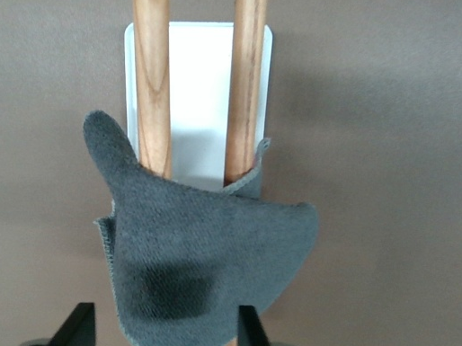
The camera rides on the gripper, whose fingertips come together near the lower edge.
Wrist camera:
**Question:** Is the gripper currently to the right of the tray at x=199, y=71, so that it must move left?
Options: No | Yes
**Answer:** No

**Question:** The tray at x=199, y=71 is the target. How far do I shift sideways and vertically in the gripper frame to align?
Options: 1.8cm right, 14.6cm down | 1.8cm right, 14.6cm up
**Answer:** 1.8cm right, 14.6cm up

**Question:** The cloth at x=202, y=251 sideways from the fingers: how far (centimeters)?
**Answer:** 1.7cm right.

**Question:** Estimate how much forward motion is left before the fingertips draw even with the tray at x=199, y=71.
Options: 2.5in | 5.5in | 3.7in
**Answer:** 3.7in

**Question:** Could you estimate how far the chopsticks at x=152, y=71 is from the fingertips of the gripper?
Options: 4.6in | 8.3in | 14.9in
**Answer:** 4.6in

